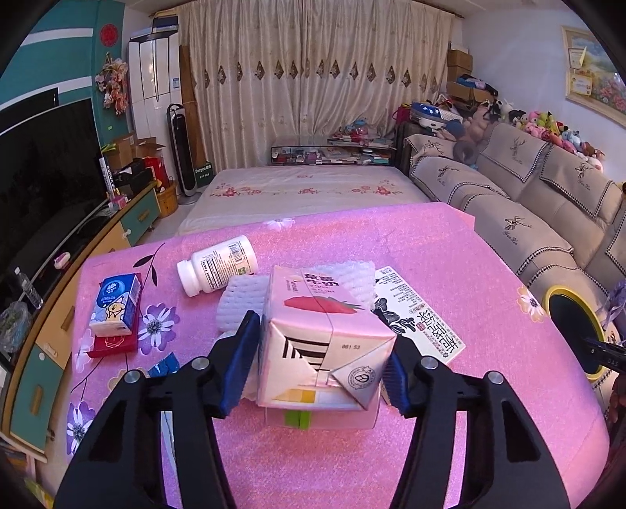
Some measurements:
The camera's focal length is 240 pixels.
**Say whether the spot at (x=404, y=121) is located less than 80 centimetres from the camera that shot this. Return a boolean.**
false

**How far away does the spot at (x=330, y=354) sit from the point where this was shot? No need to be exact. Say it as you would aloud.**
eight centimetres

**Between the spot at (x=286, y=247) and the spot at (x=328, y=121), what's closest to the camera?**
the spot at (x=286, y=247)

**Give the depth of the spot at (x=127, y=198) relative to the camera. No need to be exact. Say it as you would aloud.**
one hundred thirty-four centimetres

